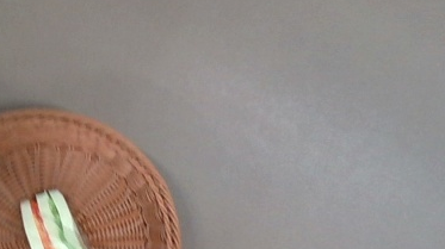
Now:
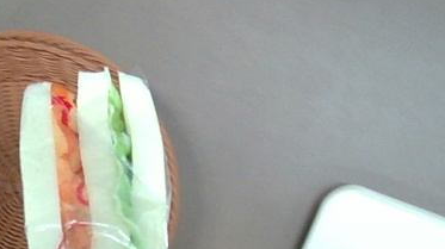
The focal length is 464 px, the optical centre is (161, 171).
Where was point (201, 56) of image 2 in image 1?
[214, 151]
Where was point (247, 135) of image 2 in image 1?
[241, 222]
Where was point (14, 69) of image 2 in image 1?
[51, 137]
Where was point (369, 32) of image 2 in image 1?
[354, 154]
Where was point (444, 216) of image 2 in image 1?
out of view
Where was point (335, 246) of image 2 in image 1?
out of view
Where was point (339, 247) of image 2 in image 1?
out of view
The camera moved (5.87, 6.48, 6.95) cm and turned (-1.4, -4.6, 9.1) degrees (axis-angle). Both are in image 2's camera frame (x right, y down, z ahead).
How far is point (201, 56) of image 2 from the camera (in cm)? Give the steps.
Match in image 1: (214, 151)
Lens distortion: small
With the camera's turn undone = (214, 151) rotated by (1.4, 4.6, -9.1) degrees = (247, 128)
Disparity in y = 128 - 56 = 72 px
Pixels from centre = 128 - 171 = -43 px
Depth = (focal length * move down - pixels from centre * move ahead) / disparity = (464 * 6.48 - (-43) * 6.95) / 72 = (3006.72 - (-298.85)) / 72 = 3305.57 / 72 = 45.9 cm
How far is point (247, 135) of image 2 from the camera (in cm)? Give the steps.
Match in image 1: (241, 222)
Lens distortion: small
With the camera's turn undone = (241, 222) rotated by (1.4, 4.6, -9.1) degrees = (286, 195)
Disparity in y = 195 - 135 = 60 px
Pixels from centre = 195 - 171 = 24 px
Depth = (focal length * move down - pixels from centre * move ahead) / disparity = (464 * 6.48 - 24 * 6.95) / 60 = (3006.72 - 166.8) / 60 = 2839.92 / 60 = 47.3 cm
